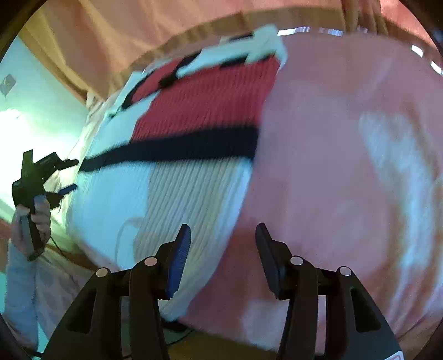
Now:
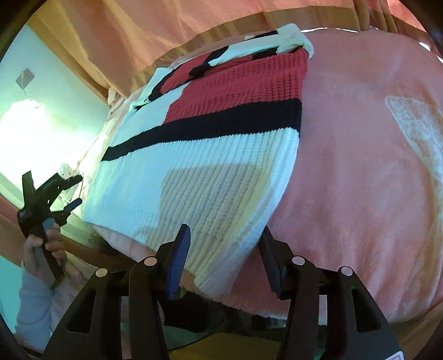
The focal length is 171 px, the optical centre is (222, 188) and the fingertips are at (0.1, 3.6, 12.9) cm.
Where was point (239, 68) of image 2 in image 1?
[206, 80]
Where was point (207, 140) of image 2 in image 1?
[165, 165]
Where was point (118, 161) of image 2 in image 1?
[92, 175]
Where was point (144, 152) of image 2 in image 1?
[114, 170]
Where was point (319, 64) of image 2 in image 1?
[290, 75]
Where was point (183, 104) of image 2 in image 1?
[148, 121]
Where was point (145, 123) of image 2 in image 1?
[116, 137]
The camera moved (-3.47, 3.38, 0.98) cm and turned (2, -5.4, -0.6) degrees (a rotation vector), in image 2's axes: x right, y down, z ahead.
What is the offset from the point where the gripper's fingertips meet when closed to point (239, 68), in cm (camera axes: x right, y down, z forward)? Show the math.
Same point in image 1: (206, 80)
Lens distortion: too large to triangulate
Depth ≈ 21.6 cm
Right of the camera ≈ 2.7 cm
Down from the camera ≈ -18.5 cm
From the fingertips = (right, down, depth) - fingertips = (2.7, -18.5, 21.6) - (0.1, 3.6, 12.9) = (2.6, -22.1, 8.7) cm
If I closed now, would that point be between the fingertips? no
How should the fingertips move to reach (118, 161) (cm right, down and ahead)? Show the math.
Same point in image 1: (92, 175)
Lens distortion: too large to triangulate
Depth ≈ 27.3 cm
Right of the camera ≈ -19.3 cm
Down from the camera ≈ -5.1 cm
From the fingertips = (right, down, depth) - fingertips = (-19.3, -5.1, 27.3) - (0.1, 3.6, 12.9) = (-19.4, -8.7, 14.4) cm
If I closed now, would that point be between the fingertips? no
